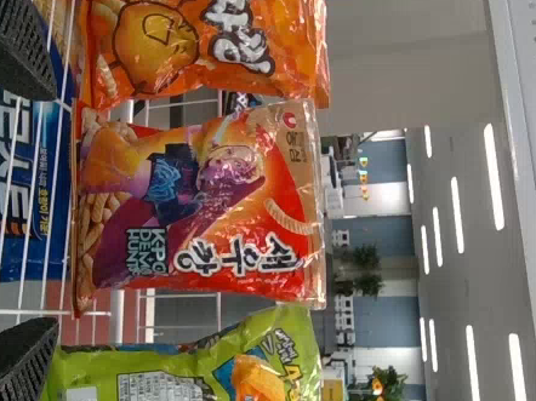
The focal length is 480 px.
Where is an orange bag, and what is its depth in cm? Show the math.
Pixel: (183, 15)
Edges: (80, 23), (324, 21)
Size in the image = √((324 - 80)² + (23 - 21)²) = 244 px
Real size ≈ 21.5 cm
Depth = focal length · real size / size in the image = 480 · 21.5 / 244 = 42.3 cm
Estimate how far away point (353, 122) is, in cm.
216.3
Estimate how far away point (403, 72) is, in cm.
174.7
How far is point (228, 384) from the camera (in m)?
0.348
